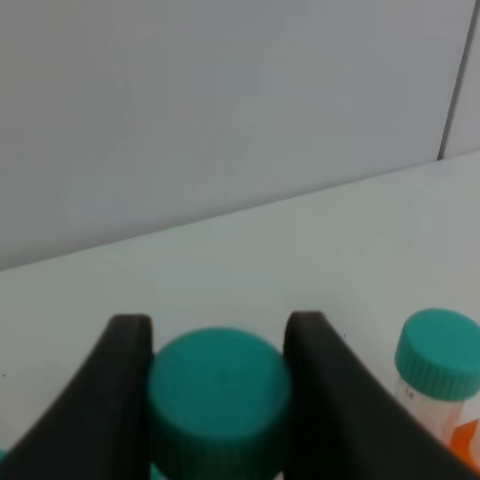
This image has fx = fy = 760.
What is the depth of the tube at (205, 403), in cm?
10.2
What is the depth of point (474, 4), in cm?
41.3
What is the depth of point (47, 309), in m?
0.351
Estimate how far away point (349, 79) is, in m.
0.407
